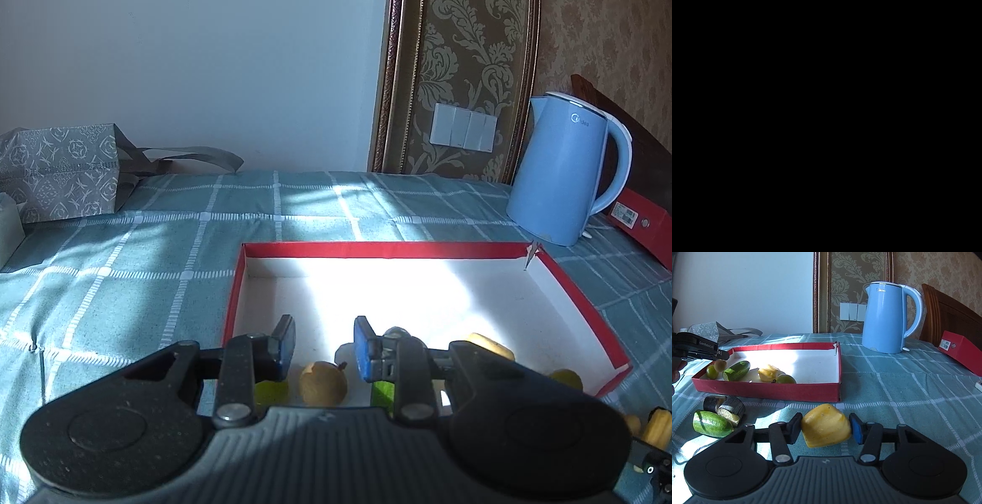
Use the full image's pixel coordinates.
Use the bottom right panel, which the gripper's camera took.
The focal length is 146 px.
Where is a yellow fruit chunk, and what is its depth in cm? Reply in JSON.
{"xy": [826, 428], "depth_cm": 11.9}
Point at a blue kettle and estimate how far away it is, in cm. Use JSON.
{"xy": [890, 318], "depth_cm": 38.6}
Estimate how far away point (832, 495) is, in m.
0.037
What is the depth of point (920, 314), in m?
0.337
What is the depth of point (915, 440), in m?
0.068
